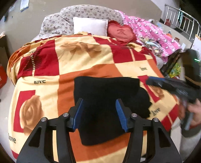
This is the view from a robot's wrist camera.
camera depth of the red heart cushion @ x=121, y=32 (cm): 79.0
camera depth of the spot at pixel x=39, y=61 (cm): 26.4
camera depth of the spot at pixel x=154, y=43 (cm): 70.9
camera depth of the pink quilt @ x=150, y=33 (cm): 81.0
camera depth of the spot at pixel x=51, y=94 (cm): 20.8
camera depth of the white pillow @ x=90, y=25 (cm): 66.1
